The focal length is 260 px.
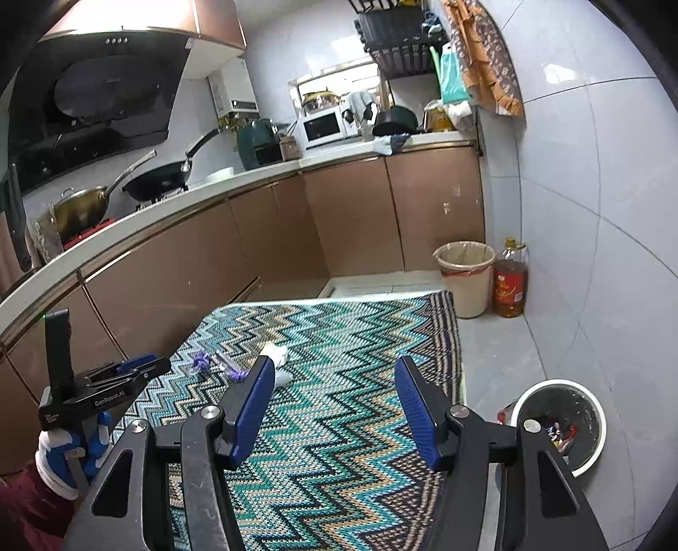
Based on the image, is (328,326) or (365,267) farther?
(365,267)

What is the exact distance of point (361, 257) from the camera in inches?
57.49

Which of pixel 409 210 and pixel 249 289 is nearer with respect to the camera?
pixel 249 289

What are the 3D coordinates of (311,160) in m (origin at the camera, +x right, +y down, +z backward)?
(-0.125, -0.705, -1.231)

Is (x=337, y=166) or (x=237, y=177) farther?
(x=337, y=166)

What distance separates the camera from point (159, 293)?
568 millimetres

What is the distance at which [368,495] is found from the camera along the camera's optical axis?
20.7 cm

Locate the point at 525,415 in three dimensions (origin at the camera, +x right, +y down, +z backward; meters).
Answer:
(0.440, 0.277, -0.436)

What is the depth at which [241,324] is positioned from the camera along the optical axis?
0.568 m

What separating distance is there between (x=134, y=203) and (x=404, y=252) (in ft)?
4.580

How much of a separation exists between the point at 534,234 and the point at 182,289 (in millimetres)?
1225

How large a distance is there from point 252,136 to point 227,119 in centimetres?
39.6

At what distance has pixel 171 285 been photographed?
23.88 inches

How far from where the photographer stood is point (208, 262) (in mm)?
731

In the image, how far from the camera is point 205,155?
1.308m

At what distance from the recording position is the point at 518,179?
2.663ft

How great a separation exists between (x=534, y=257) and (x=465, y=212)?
0.441 metres
